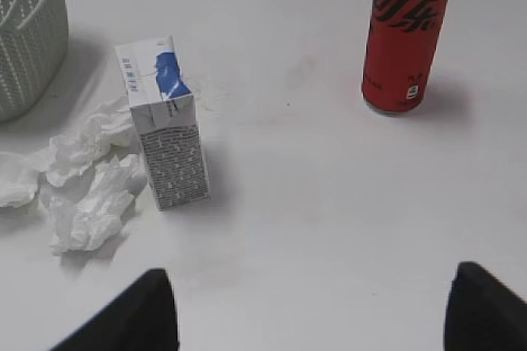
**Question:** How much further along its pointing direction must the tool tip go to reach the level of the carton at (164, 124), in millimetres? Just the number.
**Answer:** 232

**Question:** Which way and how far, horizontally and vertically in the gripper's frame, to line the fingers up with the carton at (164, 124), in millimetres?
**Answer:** 89 to the left; 27 down

